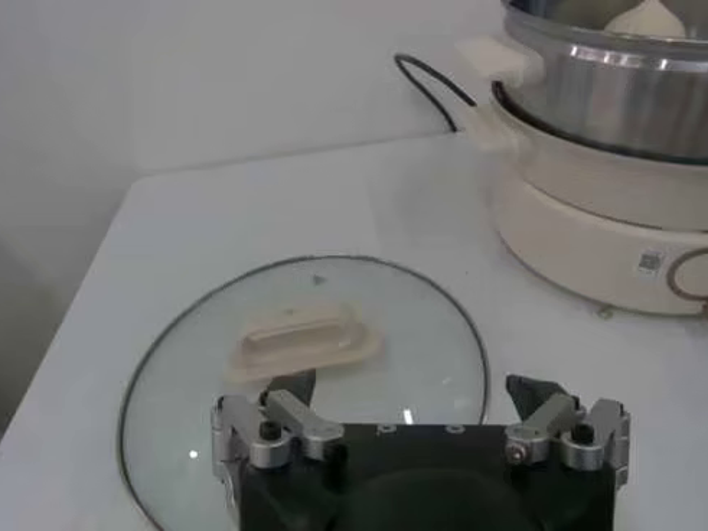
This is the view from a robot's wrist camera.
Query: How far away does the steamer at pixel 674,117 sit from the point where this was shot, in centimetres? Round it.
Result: Maybe 28 cm.
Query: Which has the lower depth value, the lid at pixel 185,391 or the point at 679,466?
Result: It looks like the point at 679,466 is nearer.
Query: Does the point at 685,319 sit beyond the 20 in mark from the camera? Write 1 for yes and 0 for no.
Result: 0
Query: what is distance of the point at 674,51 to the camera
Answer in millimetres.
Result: Its depth is about 265 mm.
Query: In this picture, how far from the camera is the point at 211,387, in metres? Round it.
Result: Somewhere near 0.37 m.
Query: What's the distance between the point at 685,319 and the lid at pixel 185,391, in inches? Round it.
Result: Around 16 in.
